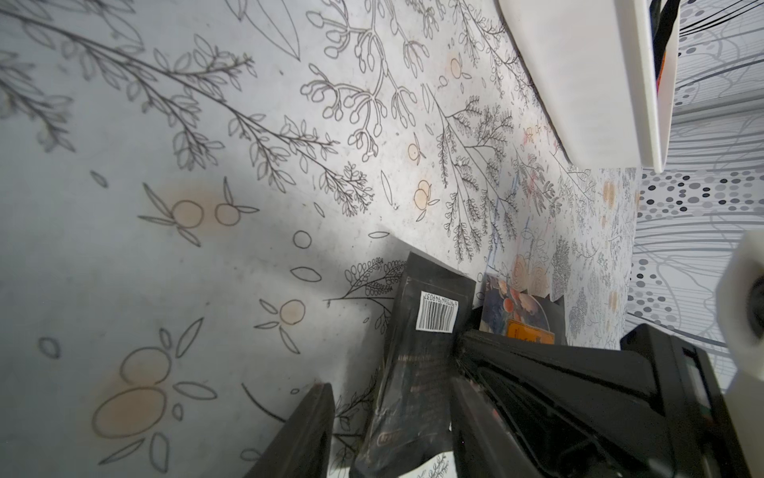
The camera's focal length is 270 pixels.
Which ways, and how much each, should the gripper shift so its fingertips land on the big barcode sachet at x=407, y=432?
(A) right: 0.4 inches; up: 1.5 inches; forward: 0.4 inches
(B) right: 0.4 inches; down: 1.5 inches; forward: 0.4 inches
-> B
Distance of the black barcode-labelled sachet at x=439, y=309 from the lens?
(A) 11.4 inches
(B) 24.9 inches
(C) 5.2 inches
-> C
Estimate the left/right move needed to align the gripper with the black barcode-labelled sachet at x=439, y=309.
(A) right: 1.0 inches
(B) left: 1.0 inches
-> A
